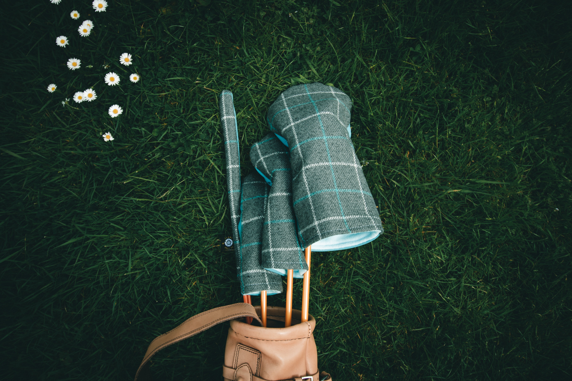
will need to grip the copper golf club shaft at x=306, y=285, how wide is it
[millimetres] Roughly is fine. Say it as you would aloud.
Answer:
Twelve millimetres.
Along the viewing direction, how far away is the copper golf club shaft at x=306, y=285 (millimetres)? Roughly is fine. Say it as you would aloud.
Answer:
Five hundred sixty-one millimetres.
